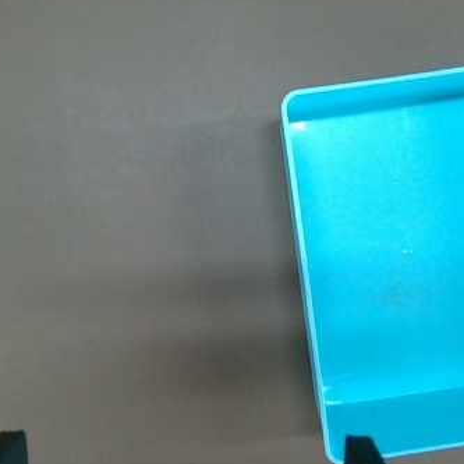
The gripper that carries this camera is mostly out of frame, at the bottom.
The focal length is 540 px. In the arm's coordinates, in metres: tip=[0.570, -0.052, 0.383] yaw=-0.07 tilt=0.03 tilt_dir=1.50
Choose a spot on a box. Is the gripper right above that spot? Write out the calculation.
Box: pixel (411, 266)
Going straight down, the gripper lands at: (212, 278)
Gap right in the picture ≈ 0.202 m
Gap up in the picture ≈ 0.008 m
Picture right, in the arm's axes = (cos(yaw), sin(yaw)) = (cos(-0.07), sin(-0.07)) = (0.998, -0.070)
Picture up, in the arm's axes = (-sin(yaw), cos(yaw)) = (0.070, 0.998)
Move = gap right × picture right + gap up × picture up = 0.202 × (0.998, -0.070) + 0.008 × (0.070, 0.998) = (0.202, -0.006) m
New position = tip + move = (0.570, -0.052) + (0.202, -0.006) = (0.772, -0.058) m
Length of the move = √(0.202² + (-0.006)²) = 0.202 m
Lined up (within 0.02 m)? 0.202 ≥ 0.02, so no
